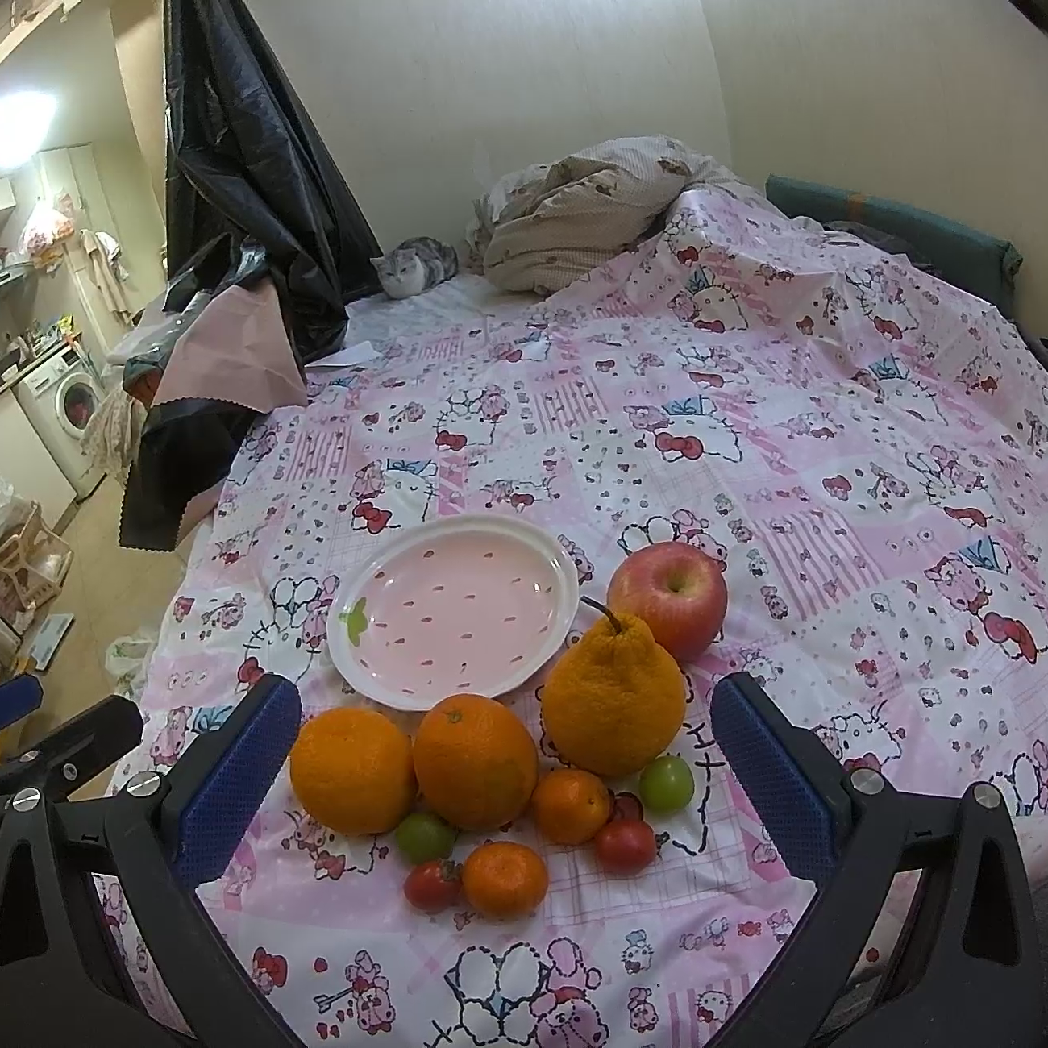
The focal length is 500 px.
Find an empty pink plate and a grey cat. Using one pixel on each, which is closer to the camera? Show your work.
Empty pink plate: pixel (447, 617), depth ≈ 39.7 cm
Grey cat: pixel (416, 267), depth ≈ 122.2 cm
Comparison: 39.7 < 122.2
Answer: empty pink plate
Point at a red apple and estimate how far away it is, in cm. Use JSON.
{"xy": [668, 597], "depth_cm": 29.8}
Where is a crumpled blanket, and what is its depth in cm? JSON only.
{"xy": [592, 210], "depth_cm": 78.1}
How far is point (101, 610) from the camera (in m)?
1.263
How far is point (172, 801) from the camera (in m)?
0.063
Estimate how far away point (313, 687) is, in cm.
35.1
